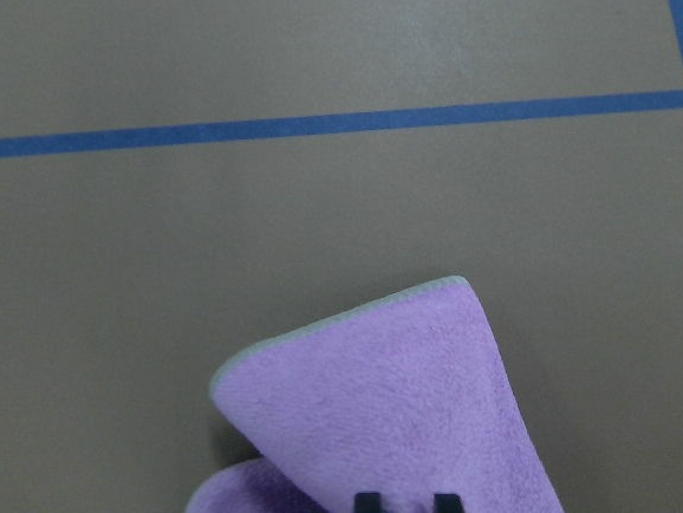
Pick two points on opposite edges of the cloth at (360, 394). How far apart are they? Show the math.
Actual size ≈ 12.5 cm
Endpoints: (210, 394), (513, 394)
Size in pixels = 513 − 210 = 303 px
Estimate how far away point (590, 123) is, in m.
0.279
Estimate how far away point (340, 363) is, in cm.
20.3
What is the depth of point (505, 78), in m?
0.283
